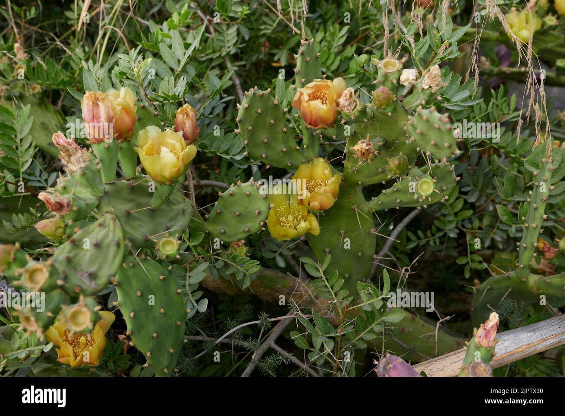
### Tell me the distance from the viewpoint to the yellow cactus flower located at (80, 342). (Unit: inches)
That's 36.9 in.

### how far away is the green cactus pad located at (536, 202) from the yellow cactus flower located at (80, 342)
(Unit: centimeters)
roughly 61.6 cm

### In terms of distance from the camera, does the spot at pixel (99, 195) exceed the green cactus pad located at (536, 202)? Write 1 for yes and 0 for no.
0

